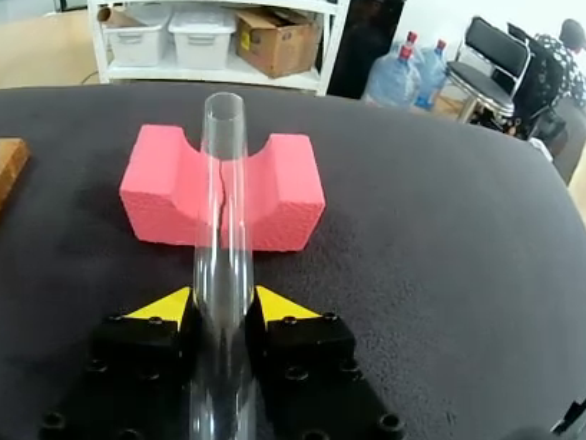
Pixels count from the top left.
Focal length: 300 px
| the test tube @ x=219, y=207 distance from lens | 12.0 cm |
| the pink foam block @ x=158, y=192 distance to camera | 10.8 cm |
| measured depth of the surface at x=58, y=344 | 9.4 cm |
| measured depth of the surface at x=53, y=138 | 15.3 cm |
| the surface at x=211, y=274 observed depth | 10.4 cm |
| measured depth of the surface at x=231, y=63 | 134.0 cm |
| the surface at x=394, y=10 camera distance | 123.2 cm |
| closer to camera (the surface at x=282, y=42 vs the surface at x=85, y=72) | The surface at x=282, y=42 |
